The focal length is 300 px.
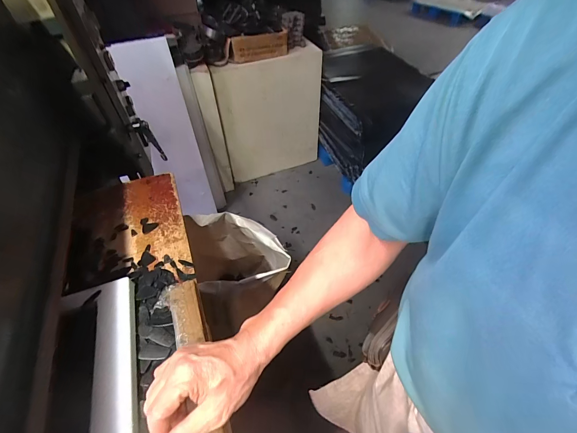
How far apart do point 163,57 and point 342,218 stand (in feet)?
4.113

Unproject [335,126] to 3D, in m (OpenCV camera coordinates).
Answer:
(0.252, -0.478, 1.607)

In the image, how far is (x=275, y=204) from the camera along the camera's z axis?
5.862 ft

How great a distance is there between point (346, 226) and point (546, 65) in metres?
0.240

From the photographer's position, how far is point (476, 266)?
0.221m

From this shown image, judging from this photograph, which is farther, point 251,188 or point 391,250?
point 251,188

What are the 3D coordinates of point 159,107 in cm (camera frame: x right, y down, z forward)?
(-58.3, -49.2, 136.7)

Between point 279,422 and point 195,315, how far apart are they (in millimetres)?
909

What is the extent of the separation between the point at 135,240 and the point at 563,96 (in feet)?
1.786

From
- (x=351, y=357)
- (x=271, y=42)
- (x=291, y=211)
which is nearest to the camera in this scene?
(x=351, y=357)

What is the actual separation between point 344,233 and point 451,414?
208mm

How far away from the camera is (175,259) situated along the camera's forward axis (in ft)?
1.581

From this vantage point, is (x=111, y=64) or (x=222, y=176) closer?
(x=111, y=64)

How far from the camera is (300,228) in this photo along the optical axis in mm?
1673

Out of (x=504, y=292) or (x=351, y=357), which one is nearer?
(x=504, y=292)

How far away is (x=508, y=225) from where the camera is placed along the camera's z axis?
19.9cm

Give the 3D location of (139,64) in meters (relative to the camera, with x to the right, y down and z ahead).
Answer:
(-0.601, -0.612, 1.220)

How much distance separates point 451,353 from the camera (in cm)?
26.7

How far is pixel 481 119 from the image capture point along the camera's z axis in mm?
216

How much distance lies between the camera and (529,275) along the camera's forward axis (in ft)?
0.611

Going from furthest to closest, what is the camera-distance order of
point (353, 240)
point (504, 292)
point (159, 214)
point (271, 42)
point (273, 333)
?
1. point (271, 42)
2. point (159, 214)
3. point (353, 240)
4. point (273, 333)
5. point (504, 292)

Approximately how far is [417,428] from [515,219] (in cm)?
32.3

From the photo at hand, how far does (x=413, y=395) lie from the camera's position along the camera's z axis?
1.151ft
